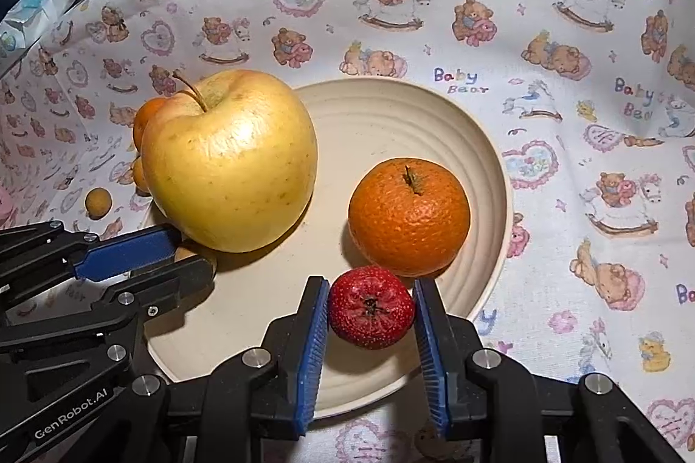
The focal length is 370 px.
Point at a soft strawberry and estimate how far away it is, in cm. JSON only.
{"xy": [369, 306], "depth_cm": 11.1}
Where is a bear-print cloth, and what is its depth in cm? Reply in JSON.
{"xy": [568, 4], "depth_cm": 19.5}
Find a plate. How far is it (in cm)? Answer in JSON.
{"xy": [365, 120], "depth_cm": 22.1}
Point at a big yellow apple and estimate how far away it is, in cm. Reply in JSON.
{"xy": [230, 158], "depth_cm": 13.9}
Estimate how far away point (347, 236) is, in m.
0.177
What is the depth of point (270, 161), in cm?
14.8
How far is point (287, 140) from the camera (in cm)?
15.3
